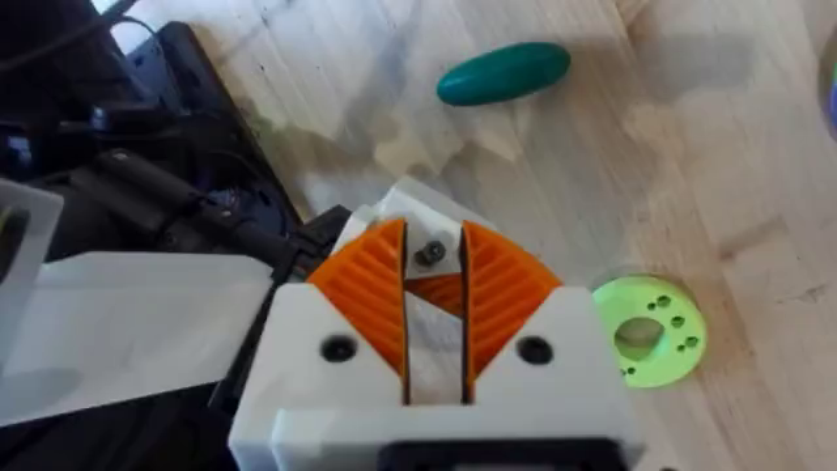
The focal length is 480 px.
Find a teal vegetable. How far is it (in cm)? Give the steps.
Position in the image: (504, 71)
Edge pixels: (438, 96), (569, 52)
Apparent span = sqrt((569 - 438)^2 + (96 - 52)^2) = 138 px
Physical span ≈ 8.9 cm
Depth = focal length * physical span / apparent span = 480 * 8.9 / 138 = 31.0 cm
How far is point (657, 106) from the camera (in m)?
0.318
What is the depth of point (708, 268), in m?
0.342
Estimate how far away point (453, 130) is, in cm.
35.5
